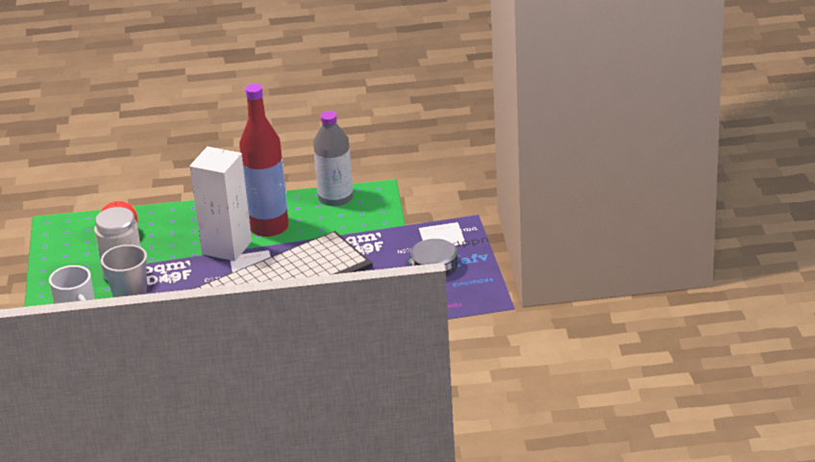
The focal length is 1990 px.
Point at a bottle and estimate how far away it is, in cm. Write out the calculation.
Pixel: (333, 163)
Edges: (328, 111), (336, 205)
Apparent span = √((336 − 328)² + (205 − 111)²) = 94 px
Real span ≈ 18.9 cm
Depth = focal length × real span ÷ apparent span = 1990 × 18.9 ÷ 94 = 400.1 cm
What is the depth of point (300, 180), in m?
5.416
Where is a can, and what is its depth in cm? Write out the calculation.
Pixel: (435, 253)
Edges: (412, 248), (458, 261)
Apparent span = √((458 − 412)² + (261 − 248)²) = 48 px
Real span ≈ 8.8 cm
Depth = focal length × real span ÷ apparent span = 1990 × 8.8 ÷ 48 = 364.8 cm
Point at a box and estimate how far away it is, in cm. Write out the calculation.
Pixel: (221, 203)
Edges: (214, 148), (227, 259)
Apparent span = √((227 − 214)² + (259 − 148)²) = 112 px
Real span ≈ 21.0 cm
Depth = focal length × real span ÷ apparent span = 1990 × 21.0 ÷ 112 = 373.1 cm
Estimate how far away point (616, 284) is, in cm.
487.6
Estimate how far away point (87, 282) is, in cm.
348.7
